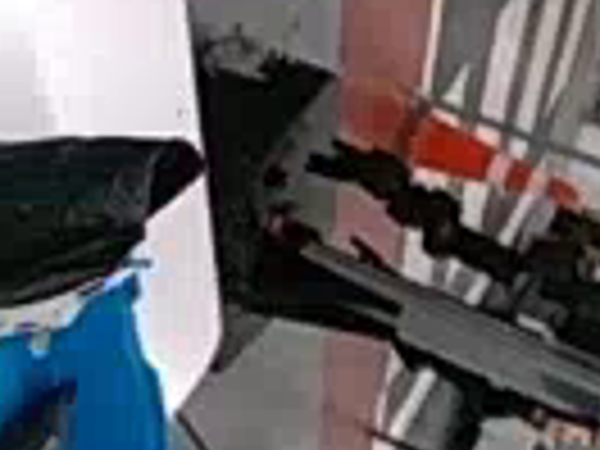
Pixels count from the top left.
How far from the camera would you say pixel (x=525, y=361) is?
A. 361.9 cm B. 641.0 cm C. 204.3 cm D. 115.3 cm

C. 204.3 cm

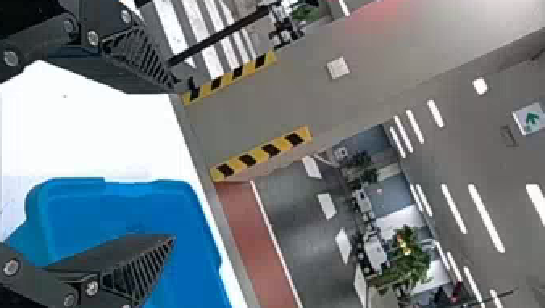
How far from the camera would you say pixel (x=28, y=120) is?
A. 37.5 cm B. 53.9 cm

A. 37.5 cm

